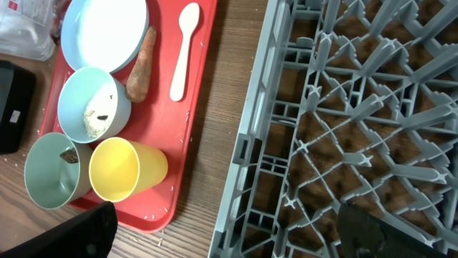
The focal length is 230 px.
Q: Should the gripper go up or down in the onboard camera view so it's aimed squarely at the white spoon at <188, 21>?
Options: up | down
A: up
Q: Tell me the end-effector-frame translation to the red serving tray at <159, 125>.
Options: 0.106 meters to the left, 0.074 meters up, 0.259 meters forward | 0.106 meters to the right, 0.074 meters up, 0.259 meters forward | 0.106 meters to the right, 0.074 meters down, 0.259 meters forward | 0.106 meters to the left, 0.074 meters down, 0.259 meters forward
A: 0.106 meters to the left, 0.074 meters down, 0.259 meters forward
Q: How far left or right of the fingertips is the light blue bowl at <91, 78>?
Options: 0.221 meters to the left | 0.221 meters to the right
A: 0.221 meters to the left
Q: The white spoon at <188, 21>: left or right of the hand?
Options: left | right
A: left
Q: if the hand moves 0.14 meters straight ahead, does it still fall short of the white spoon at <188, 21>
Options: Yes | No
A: Yes
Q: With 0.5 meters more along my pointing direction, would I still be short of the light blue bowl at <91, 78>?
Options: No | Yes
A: No
